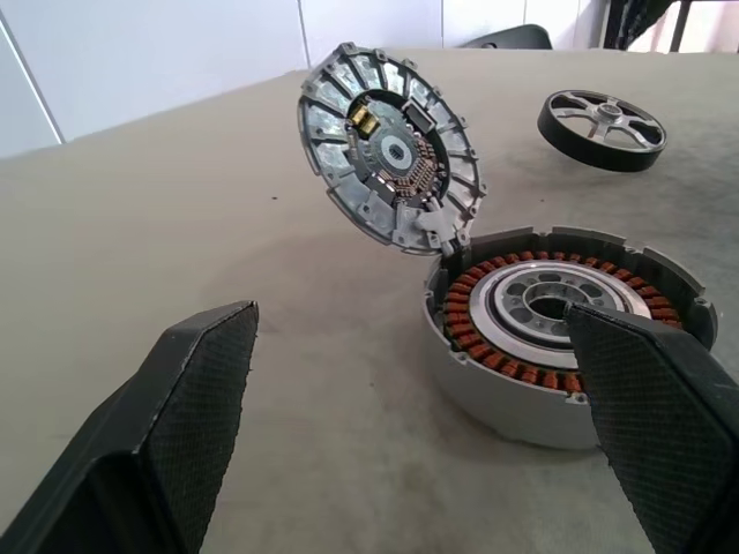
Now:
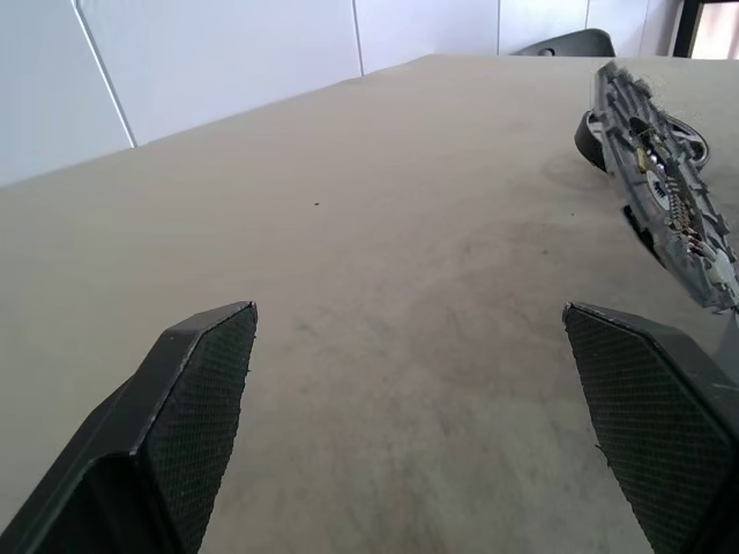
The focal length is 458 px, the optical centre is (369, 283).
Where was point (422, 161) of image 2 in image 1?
hidden
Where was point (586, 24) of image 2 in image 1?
[524, 20]
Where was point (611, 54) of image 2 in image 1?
[550, 47]
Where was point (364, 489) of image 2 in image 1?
[363, 512]
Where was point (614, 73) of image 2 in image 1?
moved
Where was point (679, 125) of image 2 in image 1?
[635, 110]
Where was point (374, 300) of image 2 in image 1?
[349, 299]
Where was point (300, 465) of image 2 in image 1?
[287, 490]
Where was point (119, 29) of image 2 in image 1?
[38, 13]
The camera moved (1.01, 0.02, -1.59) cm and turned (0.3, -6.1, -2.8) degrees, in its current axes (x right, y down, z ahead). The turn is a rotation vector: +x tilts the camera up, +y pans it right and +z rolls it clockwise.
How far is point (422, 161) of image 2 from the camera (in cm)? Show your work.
Match in image 1: hidden, so can't triangulate
Depth by eye ≈ 36.8 cm
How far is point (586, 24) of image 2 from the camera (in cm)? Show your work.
Match in image 1: (524, 20)
Lens distortion: small
Corrected for the turn = (524, 20) rotated by (-0.3, 6.1, 2.8) degrees = (593, 21)
Parallax in x = 593 − 586 = 7 px, too small to triangulate
Depth by eye ≈ 103.8 cm
